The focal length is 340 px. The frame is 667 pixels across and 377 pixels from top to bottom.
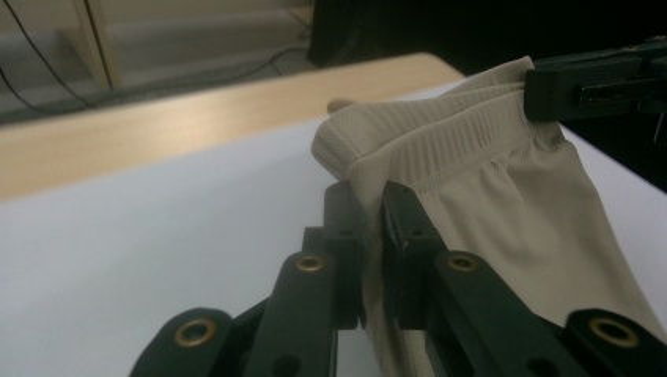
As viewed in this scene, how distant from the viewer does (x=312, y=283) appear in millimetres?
65

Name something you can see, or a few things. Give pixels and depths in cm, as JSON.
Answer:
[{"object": "waistband", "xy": [439, 134], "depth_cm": 14.4}]

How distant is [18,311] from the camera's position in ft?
0.575

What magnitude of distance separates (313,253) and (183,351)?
0.031 metres

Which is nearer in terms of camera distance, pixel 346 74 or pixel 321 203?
pixel 321 203

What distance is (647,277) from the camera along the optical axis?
0.292 metres

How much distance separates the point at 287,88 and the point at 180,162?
18.1 centimetres

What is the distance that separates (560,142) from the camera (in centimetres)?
17.1

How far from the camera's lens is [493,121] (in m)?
0.160

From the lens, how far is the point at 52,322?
175 mm

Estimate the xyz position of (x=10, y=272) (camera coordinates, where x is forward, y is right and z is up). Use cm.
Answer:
(18.7, -17.8, -4.6)

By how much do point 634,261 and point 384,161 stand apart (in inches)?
12.48

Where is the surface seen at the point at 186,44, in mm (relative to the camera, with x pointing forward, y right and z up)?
(1650, -717, 701)

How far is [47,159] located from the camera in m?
0.265

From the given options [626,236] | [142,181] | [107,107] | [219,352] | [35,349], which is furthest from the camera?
[107,107]

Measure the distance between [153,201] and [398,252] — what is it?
0.213 m

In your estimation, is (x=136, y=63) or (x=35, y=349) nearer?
(x=35, y=349)

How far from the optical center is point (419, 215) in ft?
0.289
